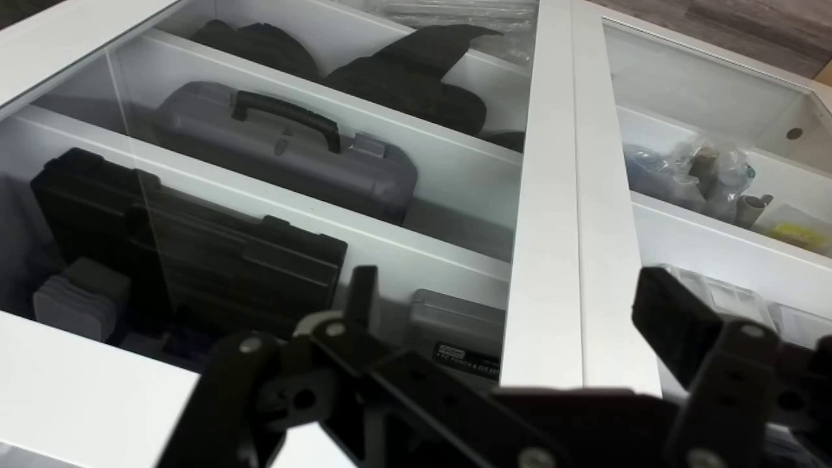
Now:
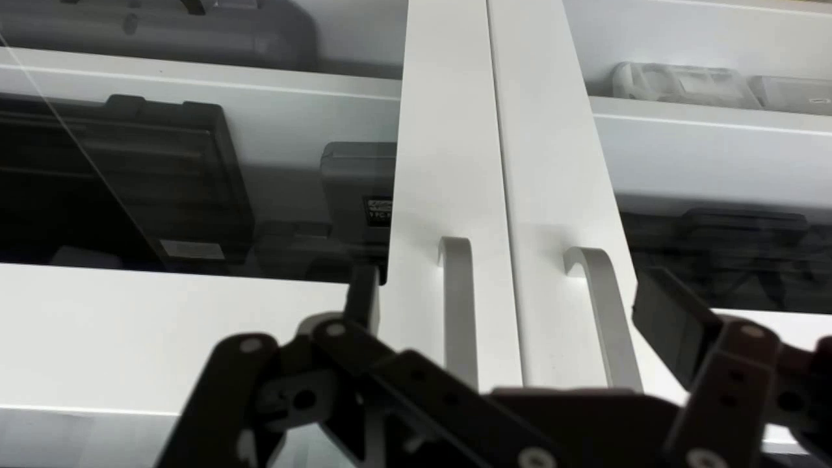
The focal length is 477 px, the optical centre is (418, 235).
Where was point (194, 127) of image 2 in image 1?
[326, 259]
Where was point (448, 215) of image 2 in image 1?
hidden
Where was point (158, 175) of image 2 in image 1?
[284, 288]
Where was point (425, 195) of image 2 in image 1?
hidden
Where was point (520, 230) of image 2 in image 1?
hidden
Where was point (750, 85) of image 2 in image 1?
[769, 309]
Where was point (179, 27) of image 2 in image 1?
[318, 159]
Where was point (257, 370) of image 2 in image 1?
on the gripper
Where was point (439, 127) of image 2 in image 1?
[537, 329]
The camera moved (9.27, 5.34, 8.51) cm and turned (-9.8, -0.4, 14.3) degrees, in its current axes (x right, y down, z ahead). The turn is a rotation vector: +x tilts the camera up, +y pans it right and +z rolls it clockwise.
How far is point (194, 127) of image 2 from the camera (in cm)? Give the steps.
In image 1: (326, 259)
Lens distortion: small
With the camera's turn undone = (326, 259) rotated by (9.8, 0.4, -14.3) degrees = (328, 200)
Parallax in x = 328 - 194 = 134 px
Pixels from centre = 328 - 418 = -90 px
Depth = (focal length · move right - pixels from centre · move ahead) / parallax = (477 · 9.27 - (-90) · 8.51) / 134 = (4421.79 - (-765.9)) / 134 = 5187.69 / 134 = 38.7 cm
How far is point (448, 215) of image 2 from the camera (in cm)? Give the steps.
In image 1: hidden, so can't triangulate
Depth ≈ 26.6 cm
